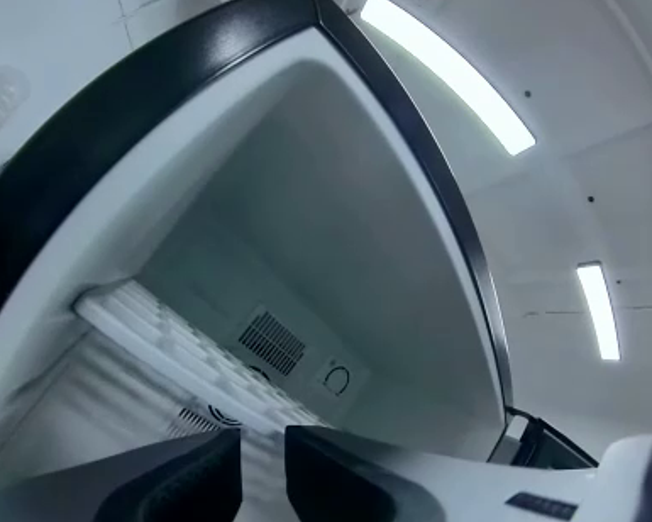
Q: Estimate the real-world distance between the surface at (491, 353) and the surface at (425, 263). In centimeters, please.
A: around 9.7 cm
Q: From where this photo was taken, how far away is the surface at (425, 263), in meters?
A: around 0.138 m
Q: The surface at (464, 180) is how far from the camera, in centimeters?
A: around 279.7 cm
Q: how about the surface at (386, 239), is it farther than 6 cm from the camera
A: yes
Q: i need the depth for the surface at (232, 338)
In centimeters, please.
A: around 25.7 cm
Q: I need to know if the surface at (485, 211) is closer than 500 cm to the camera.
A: yes
